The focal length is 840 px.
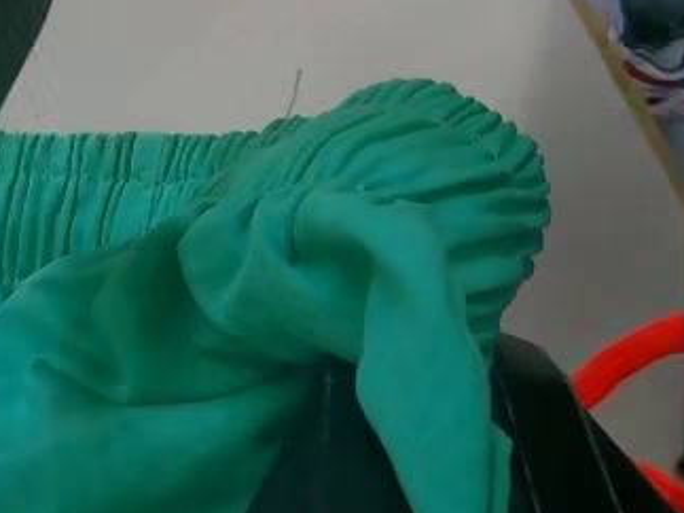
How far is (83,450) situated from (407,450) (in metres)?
0.040

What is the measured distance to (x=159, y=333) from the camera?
0.090 meters

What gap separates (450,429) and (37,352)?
52mm

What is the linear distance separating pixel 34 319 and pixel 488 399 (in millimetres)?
55

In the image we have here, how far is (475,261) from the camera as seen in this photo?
3.16 inches

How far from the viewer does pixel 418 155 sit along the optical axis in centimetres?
8.5

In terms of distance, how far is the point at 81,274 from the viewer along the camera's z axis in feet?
0.316

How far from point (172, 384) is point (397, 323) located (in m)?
0.033

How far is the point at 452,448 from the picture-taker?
6.3 cm

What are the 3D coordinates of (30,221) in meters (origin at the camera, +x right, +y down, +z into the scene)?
(-0.044, -0.005, 0.117)

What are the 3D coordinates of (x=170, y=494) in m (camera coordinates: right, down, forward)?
(-0.019, 0.026, 0.089)

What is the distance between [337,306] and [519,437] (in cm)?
1.9

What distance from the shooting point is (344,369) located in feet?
0.244

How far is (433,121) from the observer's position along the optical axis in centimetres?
9.0

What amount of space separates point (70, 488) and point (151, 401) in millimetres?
12

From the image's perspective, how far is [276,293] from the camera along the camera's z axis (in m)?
0.077

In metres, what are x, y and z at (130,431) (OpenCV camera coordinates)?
(-0.023, 0.019, 0.088)

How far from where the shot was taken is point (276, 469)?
6.8cm
